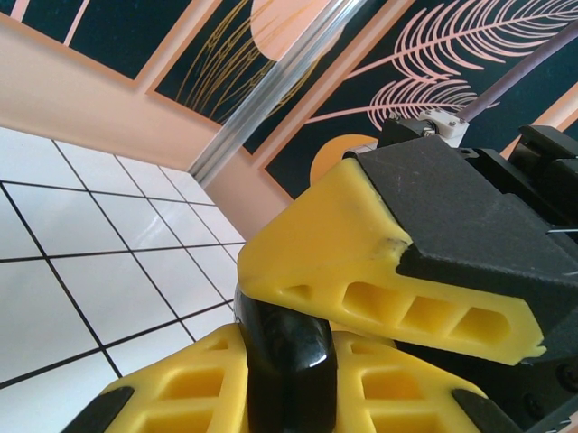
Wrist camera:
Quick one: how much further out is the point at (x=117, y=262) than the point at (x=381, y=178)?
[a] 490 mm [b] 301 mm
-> b
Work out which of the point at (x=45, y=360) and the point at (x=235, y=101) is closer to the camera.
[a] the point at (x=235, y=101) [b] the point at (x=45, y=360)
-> b
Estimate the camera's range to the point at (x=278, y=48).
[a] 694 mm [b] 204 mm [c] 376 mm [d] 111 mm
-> a
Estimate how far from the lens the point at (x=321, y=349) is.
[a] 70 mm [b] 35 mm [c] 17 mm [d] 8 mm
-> a
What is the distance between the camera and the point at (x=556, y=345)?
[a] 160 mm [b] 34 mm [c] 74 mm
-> c
